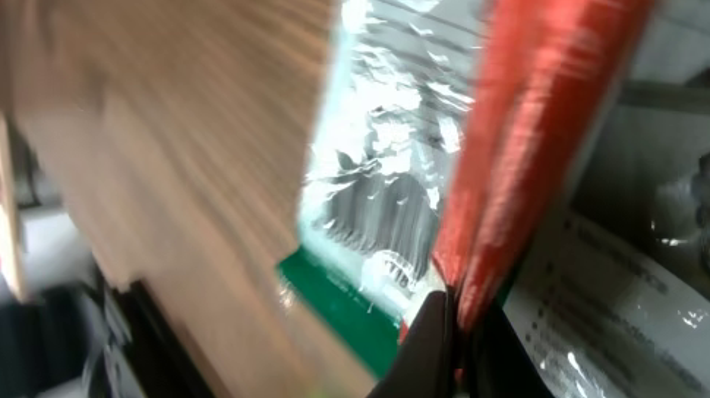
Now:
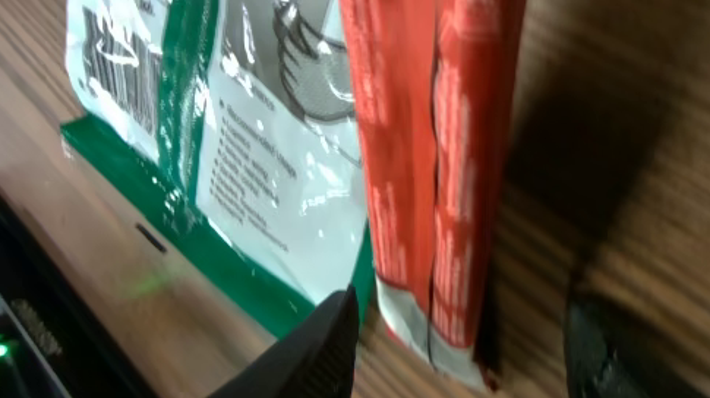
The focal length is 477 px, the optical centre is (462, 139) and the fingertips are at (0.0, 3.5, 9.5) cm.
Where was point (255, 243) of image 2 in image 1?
out of view
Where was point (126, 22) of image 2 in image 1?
[399, 158]
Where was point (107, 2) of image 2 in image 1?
[373, 134]
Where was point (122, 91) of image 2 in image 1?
[371, 233]
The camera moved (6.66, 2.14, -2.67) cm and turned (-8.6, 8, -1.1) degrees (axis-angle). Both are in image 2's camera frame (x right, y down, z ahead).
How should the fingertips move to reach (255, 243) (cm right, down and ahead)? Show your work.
Match in image 1: out of view, so can't triangulate
Depth ≈ 13.3 cm
Right of the camera = (x - centre x) · depth / focal length = (255 - 462) · 13.3 / 477 = -5.8 cm
Down from the camera = (y - centre y) · depth / focal length = (243 - 139) · 13.3 / 477 = 2.9 cm
From the fingertips = (right, down, depth) - fingertips = (-5.8, 2.9, 13.3) - (0.0, 3.5, 9.5) = (-5.8, -0.6, 3.8) cm
Between the fingers? no
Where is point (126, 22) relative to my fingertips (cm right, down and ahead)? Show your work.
Match in image 1: (399, 158)
Lens distortion: small
Without the rotation = (399, 158) rotated by (8.6, -8, 1.1) degrees = (329, 84)
Disparity in x = 329 - 126 = 203 px
Pixels from centre = 329 - 462 = -133 px
Depth = (focal length · move right - pixels from centre · move ahead) / disparity = (477 · 6.66 - (-133) · (-2.67)) / 203 = (3176.82 - 355.11) / 203 = 2821.71 / 203 = 13.9 cm
Right of the camera = (x - centre x) · depth / focal length = (126 - 462) · 13.9 / 477 = -9.8 cm
Down from the camera = (y - centre y) · depth / focal length = (22 - 139) · 13.9 / 477 = -3.4 cm
From the fingertips = (right, down, depth) - fingertips = (-9.8, -3.4, 13.9) - (0.0, 3.5, 9.5) = (-9.8, -6.9, 4.4) cm
Between the fingers? no
